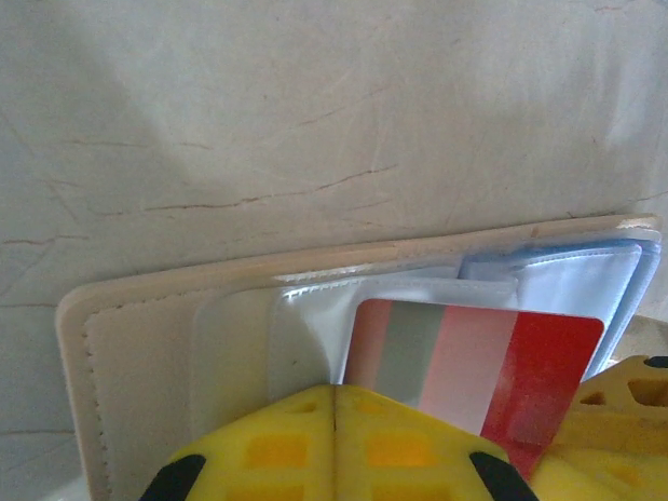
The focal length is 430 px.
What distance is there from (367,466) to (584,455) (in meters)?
0.057

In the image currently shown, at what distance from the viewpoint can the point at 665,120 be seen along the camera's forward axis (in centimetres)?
11.9

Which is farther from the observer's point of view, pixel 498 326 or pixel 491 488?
pixel 498 326

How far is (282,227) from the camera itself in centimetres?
7.3

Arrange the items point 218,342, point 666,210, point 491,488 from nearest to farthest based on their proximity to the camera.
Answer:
point 491,488, point 218,342, point 666,210

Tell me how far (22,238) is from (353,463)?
55 mm

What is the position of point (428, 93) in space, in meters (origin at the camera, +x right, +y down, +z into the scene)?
(0.017, -0.029, 0.077)

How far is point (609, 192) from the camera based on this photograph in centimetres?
12.1

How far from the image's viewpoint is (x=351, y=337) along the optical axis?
90 mm

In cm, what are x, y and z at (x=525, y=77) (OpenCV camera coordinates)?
(3.9, -3.6, 8.7)

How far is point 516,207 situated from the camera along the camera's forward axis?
10.3 centimetres

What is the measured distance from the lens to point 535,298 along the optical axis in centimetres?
11.6

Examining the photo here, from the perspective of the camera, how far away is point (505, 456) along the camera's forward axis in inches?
2.47

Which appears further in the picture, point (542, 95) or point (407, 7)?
point (542, 95)

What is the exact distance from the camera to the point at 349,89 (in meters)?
0.069

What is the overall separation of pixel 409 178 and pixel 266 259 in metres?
0.032

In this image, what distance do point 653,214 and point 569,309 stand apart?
0.047 meters

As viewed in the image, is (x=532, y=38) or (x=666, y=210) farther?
(x=666, y=210)

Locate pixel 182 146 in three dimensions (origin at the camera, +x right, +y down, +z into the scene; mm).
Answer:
(-22, -15, 60)

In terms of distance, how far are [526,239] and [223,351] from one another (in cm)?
7.8

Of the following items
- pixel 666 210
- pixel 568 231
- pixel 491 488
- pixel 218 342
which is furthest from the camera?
pixel 666 210

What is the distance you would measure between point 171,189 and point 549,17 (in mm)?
79

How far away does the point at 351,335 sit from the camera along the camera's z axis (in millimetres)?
89
